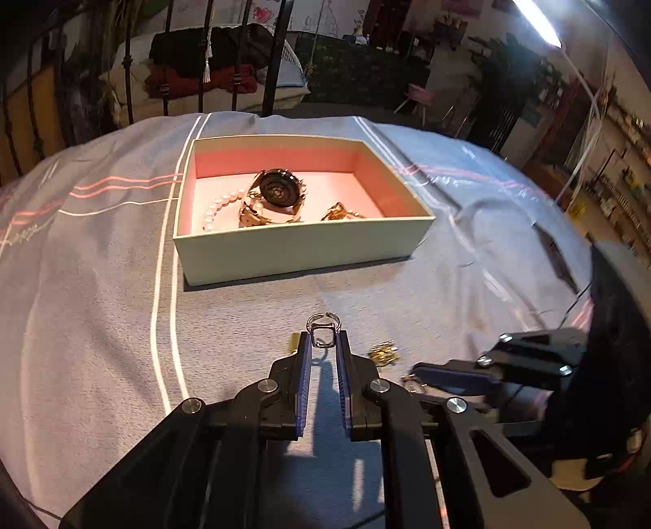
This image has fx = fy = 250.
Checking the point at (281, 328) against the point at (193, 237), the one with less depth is the point at (193, 237).
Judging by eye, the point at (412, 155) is 37.8cm from the camera.
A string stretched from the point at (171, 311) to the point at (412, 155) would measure 41.4cm.
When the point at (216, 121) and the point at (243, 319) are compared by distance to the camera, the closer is the point at (243, 319).
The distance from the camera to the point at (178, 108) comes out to 80.4cm.
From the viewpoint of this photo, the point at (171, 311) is 14.1cm away.
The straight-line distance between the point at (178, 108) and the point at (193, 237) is 116.1cm.
